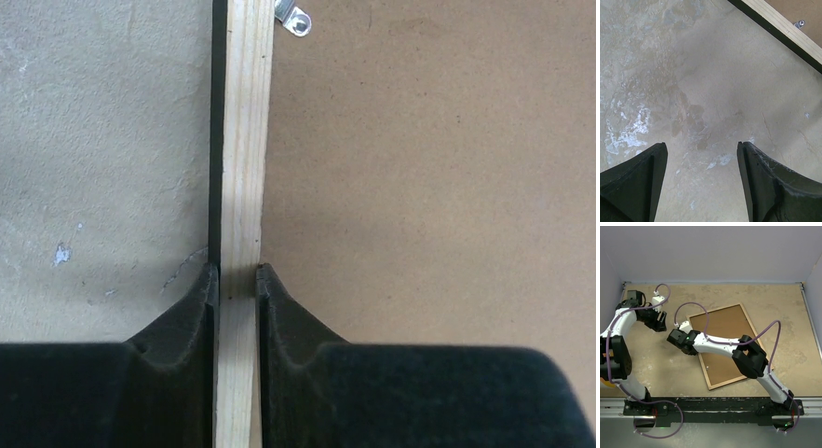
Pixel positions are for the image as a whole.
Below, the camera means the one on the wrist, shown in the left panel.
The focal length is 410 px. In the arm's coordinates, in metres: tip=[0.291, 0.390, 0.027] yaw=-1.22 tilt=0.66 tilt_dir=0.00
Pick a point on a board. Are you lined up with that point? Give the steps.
Board: at (445, 186)
Where the gripper would land if lowered vertically: (237, 272)
Error right in the picture ≈ 0.097 m
Error up in the picture ≈ 0.025 m
Picture right, in the arm's axes = (cos(yaw), sin(yaw)) = (cos(-1.22), sin(-1.22)) = (0.344, -0.939)
Picture up, in the arm's axes = (-sin(yaw), cos(yaw)) = (0.939, 0.344)
Move = error right × picture right + error up × picture up = 0.097 × (0.344, -0.939) + 0.025 × (0.939, 0.344) = (0.057, -0.082) m
Goal = tip + move = (0.291, 0.390) + (0.057, -0.082) = (0.348, 0.308) m
Distance to move = √(0.057² + (-0.082)²) = 0.100 m
Lined up (within 0.02 m)? 0.100 ≥ 0.02, so no
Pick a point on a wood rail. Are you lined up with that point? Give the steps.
Wood rail: at (245, 140)
Where the gripper would land if lowered vertically: (237, 272)
Error right in the picture ≈ 0.003 m
Error up in the picture ≈ 0.048 m
Picture right, in the arm's axes = (cos(yaw), sin(yaw)) = (cos(-1.22), sin(-1.22)) = (0.344, -0.939)
Picture up, in the arm's axes = (-sin(yaw), cos(yaw)) = (0.939, 0.344)
Move = error right × picture right + error up × picture up = 0.003 × (0.344, -0.939) + 0.048 × (0.939, 0.344) = (0.046, 0.014) m
Goal = tip + move = (0.291, 0.390) + (0.046, 0.014) = (0.337, 0.404) m
Distance to move = √(0.046² + 0.014²) = 0.048 m
Lined up (within 0.02 m)? 0.048 ≥ 0.02, so no
